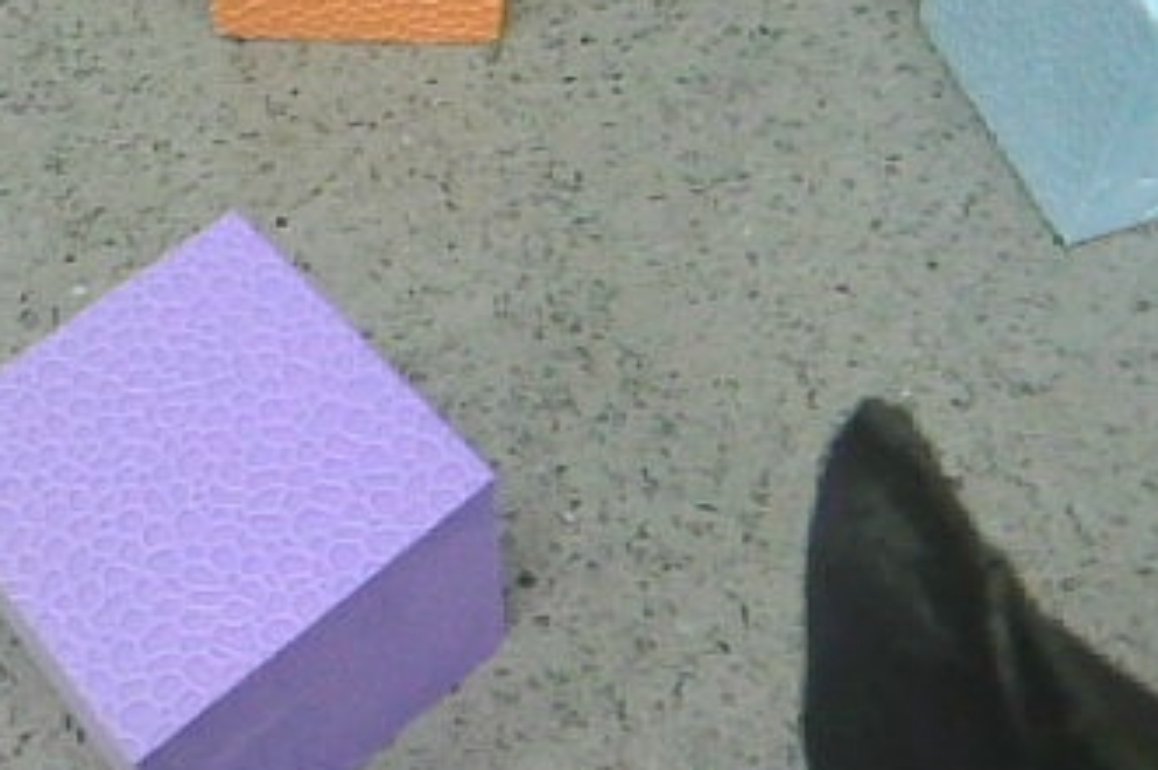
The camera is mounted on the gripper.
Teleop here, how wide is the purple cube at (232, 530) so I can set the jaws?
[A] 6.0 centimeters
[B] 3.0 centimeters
A
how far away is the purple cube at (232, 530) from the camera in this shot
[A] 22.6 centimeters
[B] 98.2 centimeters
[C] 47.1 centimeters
A
